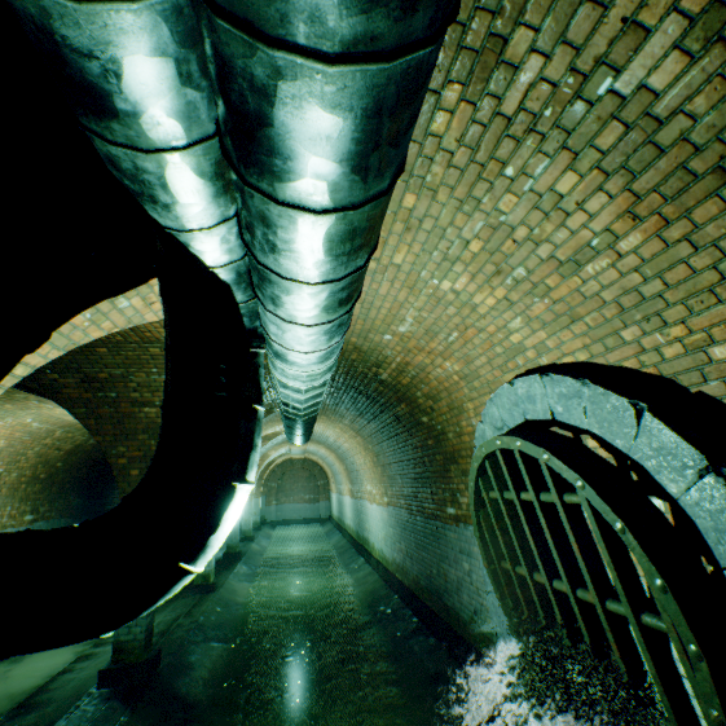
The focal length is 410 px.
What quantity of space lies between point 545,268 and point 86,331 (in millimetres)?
3258

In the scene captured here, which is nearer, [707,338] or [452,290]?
[707,338]

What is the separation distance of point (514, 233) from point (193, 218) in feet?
6.28

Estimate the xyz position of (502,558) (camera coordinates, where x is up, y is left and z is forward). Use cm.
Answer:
(-201, -144, 422)

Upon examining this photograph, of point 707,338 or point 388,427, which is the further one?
point 388,427

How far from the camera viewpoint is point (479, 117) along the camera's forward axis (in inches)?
81.7

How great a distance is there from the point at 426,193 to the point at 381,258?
2.87 feet

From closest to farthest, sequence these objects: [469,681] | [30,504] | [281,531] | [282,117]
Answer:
[282,117]
[469,681]
[30,504]
[281,531]

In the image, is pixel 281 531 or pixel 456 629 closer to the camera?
pixel 456 629

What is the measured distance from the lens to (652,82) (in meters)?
1.65

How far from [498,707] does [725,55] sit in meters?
5.94

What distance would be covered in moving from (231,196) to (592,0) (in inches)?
63.3

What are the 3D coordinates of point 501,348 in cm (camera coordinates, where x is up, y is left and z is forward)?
(13, -126, 374)

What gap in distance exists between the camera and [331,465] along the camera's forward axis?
909 inches

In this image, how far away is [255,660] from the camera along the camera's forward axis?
717 cm

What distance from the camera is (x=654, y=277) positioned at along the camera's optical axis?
2.24 m

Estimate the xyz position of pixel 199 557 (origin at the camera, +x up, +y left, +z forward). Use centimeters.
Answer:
(-111, 93, 238)

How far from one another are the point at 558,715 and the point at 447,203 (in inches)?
169

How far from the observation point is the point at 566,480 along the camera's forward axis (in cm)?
299

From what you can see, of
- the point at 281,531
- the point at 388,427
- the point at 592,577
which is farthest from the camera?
the point at 281,531

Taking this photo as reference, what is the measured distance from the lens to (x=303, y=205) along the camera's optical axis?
1.31m

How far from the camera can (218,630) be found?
8.30 metres

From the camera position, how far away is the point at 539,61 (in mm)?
1764
